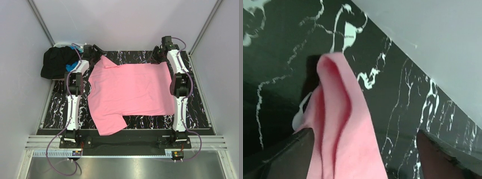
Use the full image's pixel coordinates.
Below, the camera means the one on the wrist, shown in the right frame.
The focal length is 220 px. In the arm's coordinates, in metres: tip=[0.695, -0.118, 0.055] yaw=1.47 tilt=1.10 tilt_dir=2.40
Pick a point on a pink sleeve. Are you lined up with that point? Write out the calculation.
Pink sleeve: pixel (350, 168)
Spot straight below the gripper: (344, 132)
Error right in the picture ≈ 0.008 m
Error up in the picture ≈ -0.029 m
Picture right, in the arm's axes = (cos(yaw), sin(yaw)) = (cos(1.47), sin(1.47)) = (0.101, 0.995)
Picture up, in the arm's axes = (-sin(yaw), cos(yaw)) = (-0.995, 0.101)
Move = error right × picture right + error up × picture up = 0.008 × (0.101, 0.995) + (-0.029) × (-0.995, 0.101) = (0.030, 0.005) m
Target = tip + move = (0.695, -0.118) + (0.030, 0.005) = (0.725, -0.113) m
Length of the move = √(0.030² + 0.005²) = 0.030 m
Lined up (within 0.02 m)? 0.030 ≥ 0.02, so no
